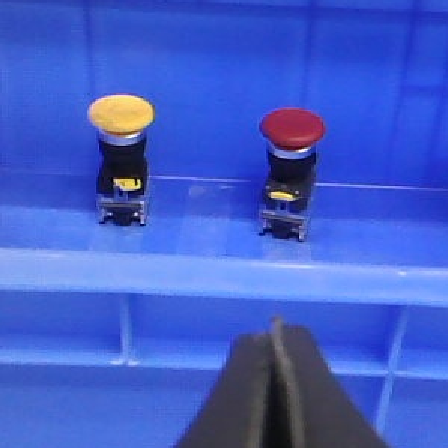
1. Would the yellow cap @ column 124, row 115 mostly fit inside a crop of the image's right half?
No
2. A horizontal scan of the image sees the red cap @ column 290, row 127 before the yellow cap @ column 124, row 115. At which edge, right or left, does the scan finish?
Left
